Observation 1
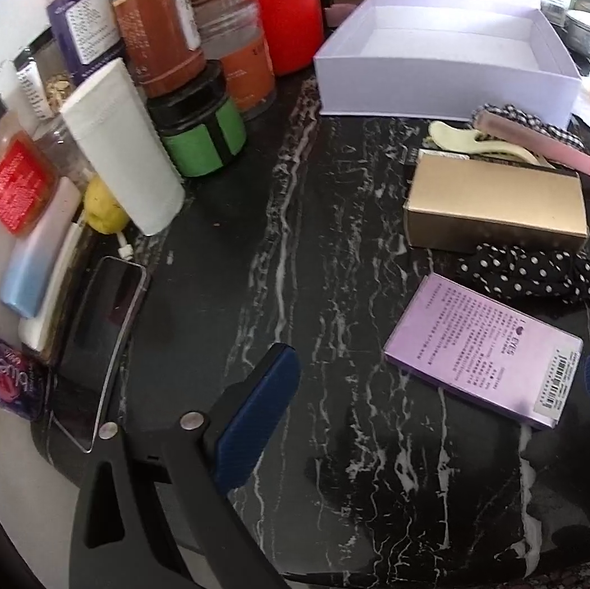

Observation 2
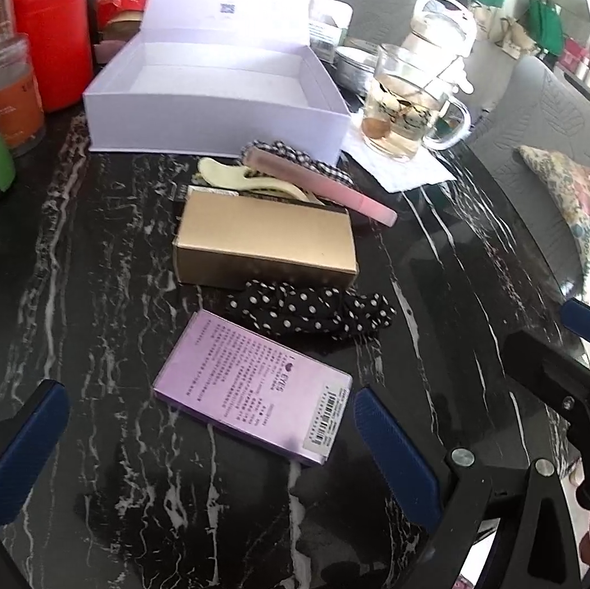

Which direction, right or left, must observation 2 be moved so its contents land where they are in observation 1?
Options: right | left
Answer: right
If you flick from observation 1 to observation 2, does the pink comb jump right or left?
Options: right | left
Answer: left
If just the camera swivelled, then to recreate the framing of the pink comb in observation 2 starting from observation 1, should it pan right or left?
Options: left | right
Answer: right
